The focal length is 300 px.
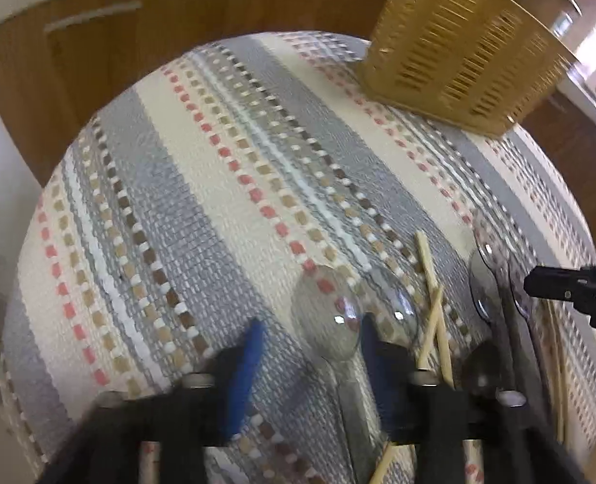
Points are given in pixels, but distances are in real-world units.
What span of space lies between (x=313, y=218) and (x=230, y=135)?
79 mm

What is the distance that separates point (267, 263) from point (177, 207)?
60 millimetres

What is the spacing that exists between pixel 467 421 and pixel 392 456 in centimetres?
9.3

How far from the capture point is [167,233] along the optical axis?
15.0 centimetres

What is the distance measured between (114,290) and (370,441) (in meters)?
0.15

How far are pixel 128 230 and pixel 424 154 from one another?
0.22 m

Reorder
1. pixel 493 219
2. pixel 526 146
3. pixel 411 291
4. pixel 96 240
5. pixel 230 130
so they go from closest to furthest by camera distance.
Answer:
pixel 96 240 → pixel 411 291 → pixel 230 130 → pixel 493 219 → pixel 526 146

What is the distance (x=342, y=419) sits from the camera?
128 mm

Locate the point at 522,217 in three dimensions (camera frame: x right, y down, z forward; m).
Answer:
(0.213, -0.025, 0.223)

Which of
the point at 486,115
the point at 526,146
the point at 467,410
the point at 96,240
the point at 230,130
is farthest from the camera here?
the point at 526,146

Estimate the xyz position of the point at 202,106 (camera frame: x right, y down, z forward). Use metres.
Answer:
(-0.070, -0.098, 0.192)

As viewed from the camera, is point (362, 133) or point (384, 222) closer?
point (384, 222)

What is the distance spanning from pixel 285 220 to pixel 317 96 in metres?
0.12

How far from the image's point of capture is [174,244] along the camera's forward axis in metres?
0.15

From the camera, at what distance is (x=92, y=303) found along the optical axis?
12.5 cm

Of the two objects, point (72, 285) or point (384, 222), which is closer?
point (72, 285)

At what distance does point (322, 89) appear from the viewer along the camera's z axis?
226 millimetres

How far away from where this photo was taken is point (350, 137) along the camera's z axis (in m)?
0.21

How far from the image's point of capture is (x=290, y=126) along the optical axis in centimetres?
20.0

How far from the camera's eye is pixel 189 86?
19.9 centimetres

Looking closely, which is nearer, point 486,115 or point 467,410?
point 467,410

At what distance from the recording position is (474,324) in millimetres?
165

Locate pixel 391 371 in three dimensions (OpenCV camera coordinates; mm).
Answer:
(29, 40, 83)
